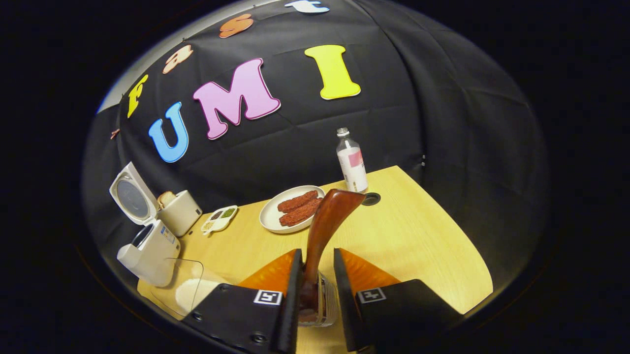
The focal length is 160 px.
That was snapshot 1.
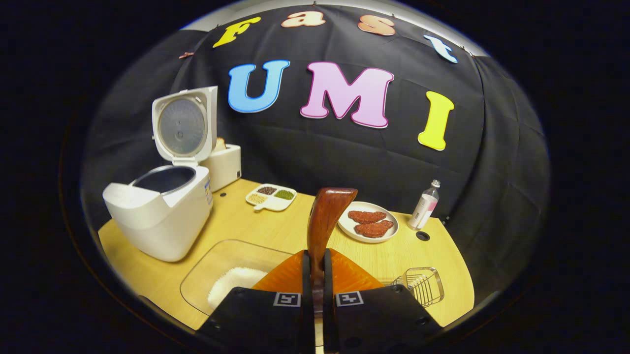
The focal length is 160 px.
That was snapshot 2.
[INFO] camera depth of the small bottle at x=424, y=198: 40.4 cm.
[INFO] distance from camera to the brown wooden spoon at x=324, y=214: 10.6 cm.
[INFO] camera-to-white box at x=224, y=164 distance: 52.9 cm.
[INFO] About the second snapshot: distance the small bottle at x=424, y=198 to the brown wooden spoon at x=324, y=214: 44.7 cm.
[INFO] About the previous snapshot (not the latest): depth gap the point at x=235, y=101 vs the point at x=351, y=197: 38.7 cm.
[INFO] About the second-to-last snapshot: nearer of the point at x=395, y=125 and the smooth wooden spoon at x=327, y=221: The smooth wooden spoon at x=327, y=221.
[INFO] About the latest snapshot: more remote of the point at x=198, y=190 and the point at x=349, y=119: The point at x=349, y=119.
